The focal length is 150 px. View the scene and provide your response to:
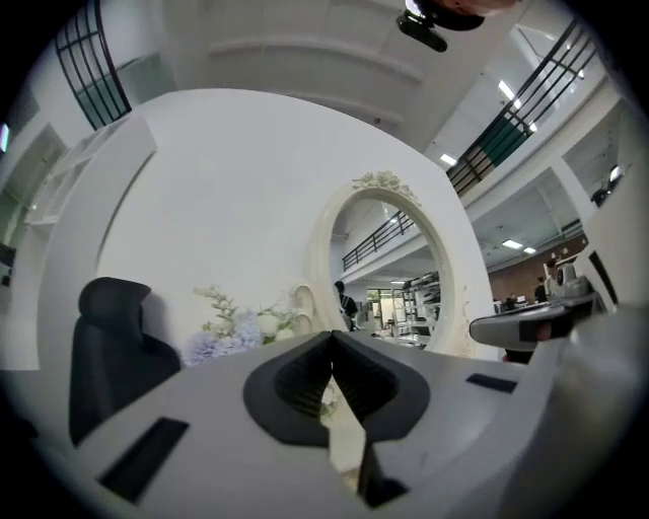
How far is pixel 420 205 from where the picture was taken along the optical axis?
531 millimetres

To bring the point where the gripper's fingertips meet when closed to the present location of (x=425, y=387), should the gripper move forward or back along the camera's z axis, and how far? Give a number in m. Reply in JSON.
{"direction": "back", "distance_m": 0.069}

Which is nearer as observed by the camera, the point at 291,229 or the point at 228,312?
the point at 228,312

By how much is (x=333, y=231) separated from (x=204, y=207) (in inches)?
16.91

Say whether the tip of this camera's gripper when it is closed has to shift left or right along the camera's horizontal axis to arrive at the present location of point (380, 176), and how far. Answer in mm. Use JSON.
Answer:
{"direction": "right", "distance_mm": 185}

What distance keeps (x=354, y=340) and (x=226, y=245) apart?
433 mm

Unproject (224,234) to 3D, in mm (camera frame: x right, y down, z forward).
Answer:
(-302, -69, 397)

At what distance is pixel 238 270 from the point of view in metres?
0.375

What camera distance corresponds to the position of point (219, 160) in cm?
47.5

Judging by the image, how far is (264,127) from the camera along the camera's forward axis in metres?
0.568

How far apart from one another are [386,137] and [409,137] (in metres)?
3.908

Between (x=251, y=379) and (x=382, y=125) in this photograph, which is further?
(x=382, y=125)

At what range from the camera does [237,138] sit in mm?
533

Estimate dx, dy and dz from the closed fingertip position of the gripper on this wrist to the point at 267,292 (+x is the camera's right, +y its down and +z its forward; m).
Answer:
(-0.158, 0.032, 0.251)

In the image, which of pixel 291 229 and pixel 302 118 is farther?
pixel 302 118

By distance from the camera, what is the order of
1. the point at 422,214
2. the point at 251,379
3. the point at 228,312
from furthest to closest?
the point at 422,214 → the point at 228,312 → the point at 251,379

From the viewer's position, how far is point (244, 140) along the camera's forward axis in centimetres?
53.1

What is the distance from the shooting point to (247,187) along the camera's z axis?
455mm

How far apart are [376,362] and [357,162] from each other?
69.4 centimetres

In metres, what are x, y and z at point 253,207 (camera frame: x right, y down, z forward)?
(-0.232, -0.159, 0.435)

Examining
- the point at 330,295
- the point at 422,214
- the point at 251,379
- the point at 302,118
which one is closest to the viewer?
the point at 251,379

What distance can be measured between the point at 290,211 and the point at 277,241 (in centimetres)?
10.3

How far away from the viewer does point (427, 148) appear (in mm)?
3149

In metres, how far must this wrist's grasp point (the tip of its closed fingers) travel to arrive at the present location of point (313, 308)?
0.219

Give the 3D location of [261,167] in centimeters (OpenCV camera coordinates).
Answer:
(-24.1, -32.9, 48.3)

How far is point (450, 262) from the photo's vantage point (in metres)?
0.479

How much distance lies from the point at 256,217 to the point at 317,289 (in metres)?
0.289
